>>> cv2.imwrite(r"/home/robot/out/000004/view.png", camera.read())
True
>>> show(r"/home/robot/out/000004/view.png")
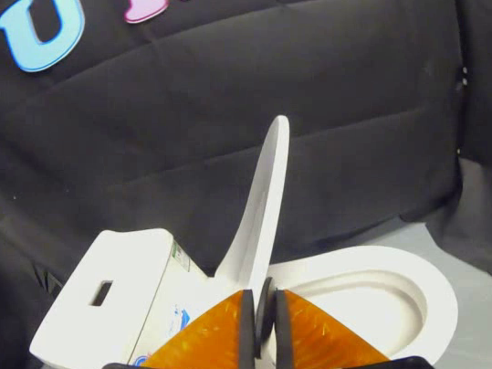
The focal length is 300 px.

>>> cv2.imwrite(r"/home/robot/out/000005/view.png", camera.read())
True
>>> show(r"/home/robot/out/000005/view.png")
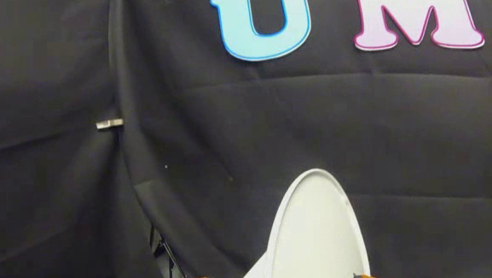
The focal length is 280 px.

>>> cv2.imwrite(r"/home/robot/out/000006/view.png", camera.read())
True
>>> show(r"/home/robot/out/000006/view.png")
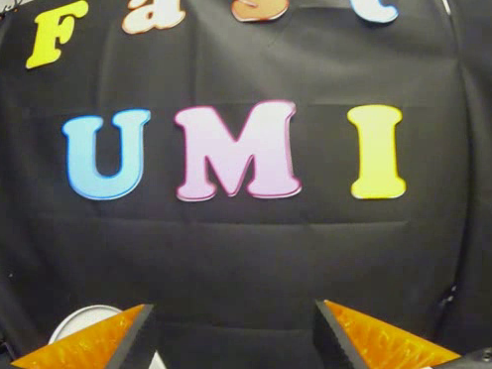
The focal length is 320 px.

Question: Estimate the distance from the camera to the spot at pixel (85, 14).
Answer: 1.03 m from the camera.

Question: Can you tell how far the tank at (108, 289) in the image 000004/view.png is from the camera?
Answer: Roughly 0.47 m.

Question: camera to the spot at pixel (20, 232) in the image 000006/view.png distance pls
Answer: Maybe 0.94 m.

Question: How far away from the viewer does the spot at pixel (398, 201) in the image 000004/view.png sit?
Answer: Somewhere near 0.96 m.

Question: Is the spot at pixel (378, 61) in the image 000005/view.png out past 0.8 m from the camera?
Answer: no

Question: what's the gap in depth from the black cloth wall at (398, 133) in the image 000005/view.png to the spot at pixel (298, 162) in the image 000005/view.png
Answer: 0.14 m.

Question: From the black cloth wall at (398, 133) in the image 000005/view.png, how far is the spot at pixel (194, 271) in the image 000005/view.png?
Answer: Looks like 1.01 m.

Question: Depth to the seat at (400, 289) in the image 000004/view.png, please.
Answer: The seat at (400, 289) in the image 000004/view.png sits about 0.47 m away.

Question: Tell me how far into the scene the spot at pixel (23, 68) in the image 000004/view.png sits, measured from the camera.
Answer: Around 0.62 m.

